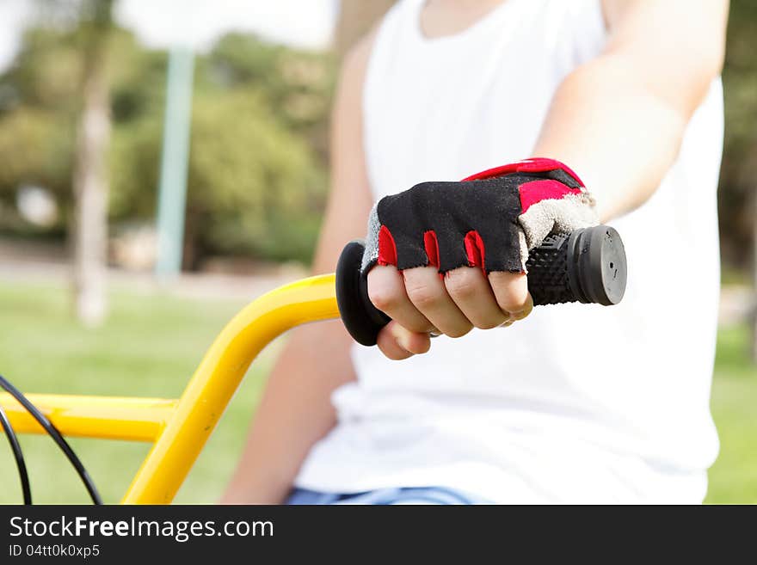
From the lens, the black handlebar grip near (545, 267) is about 0.60 meters away.
From the lens, the black and red glove near (478, 218) is about 0.59 meters away.
From the lens, pixel (637, 406) is about 0.83 meters away.
From the lens, pixel (186, 414) is about 0.73 meters away.
From the lens, pixel (612, 279) is about 0.59 meters away.
From the lens, pixel (396, 285) is about 0.61 meters away.
The distance separating the black and red glove near (478, 218) and the black handlebar grip near (545, 267) is roughly 0.03 meters.
